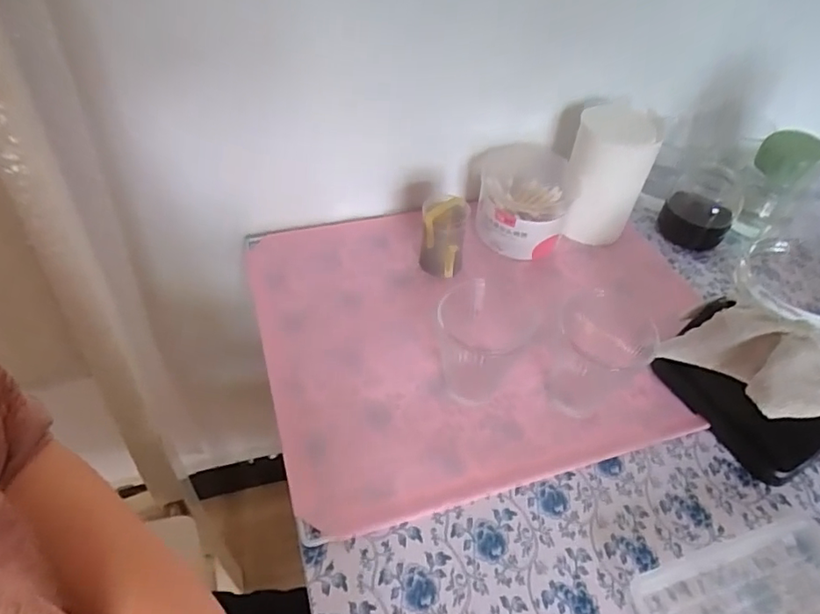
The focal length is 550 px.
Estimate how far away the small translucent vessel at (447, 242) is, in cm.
56.0
